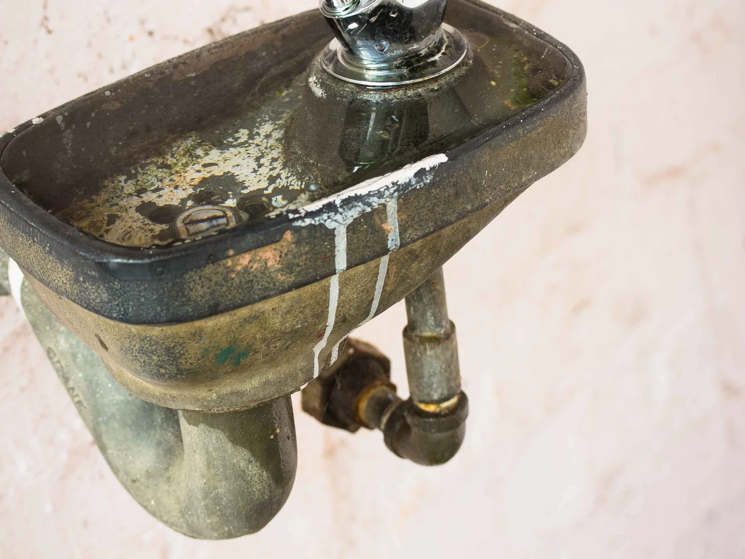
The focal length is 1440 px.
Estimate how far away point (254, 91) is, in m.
0.511
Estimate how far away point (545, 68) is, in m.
0.492
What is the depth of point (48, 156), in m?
0.474
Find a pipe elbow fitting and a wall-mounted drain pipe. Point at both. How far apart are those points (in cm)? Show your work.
Pipe elbow fitting: at (425, 432), depth ≈ 58.4 cm
Wall-mounted drain pipe: at (122, 423), depth ≈ 56.3 cm
Offset in the image plane ≈ 12.0 cm
Depth offset = 58.4 - 56.3 = 2.1 cm
Straight-line distance = sqrt(offset in the image plane^2 + depth offset^2) = sqrt(12.0^2 + 2.1^2) = 12.2 cm
